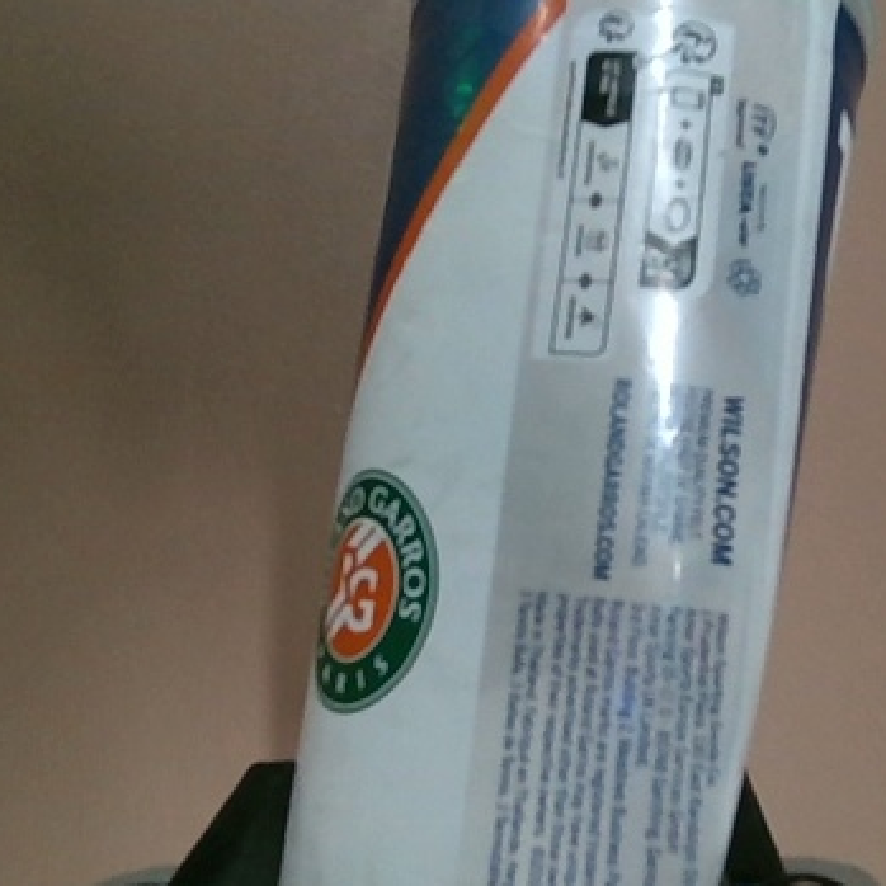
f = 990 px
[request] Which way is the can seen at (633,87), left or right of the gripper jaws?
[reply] right
